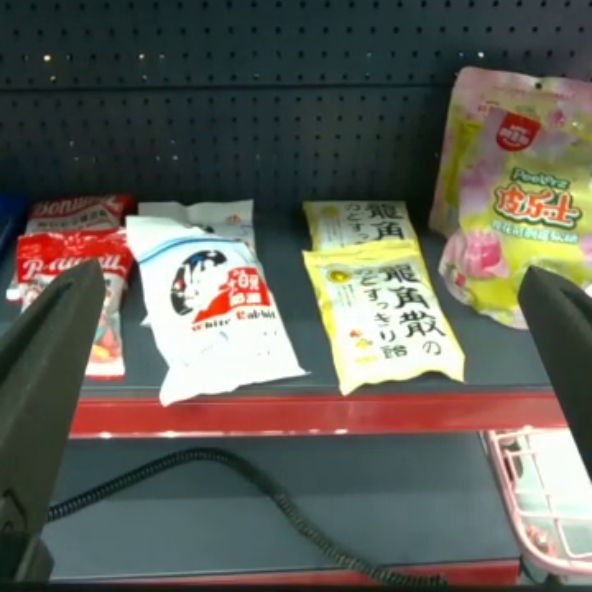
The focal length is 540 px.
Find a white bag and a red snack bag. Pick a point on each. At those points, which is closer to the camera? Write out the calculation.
White bag: pixel (222, 342), depth ≈ 47.2 cm
Red snack bag: pixel (51, 252), depth ≈ 55.1 cm
Depths: 47.2 < 55.1
Closer to the camera: white bag
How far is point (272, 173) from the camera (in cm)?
62.4
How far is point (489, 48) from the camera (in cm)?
53.2
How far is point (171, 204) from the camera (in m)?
0.625
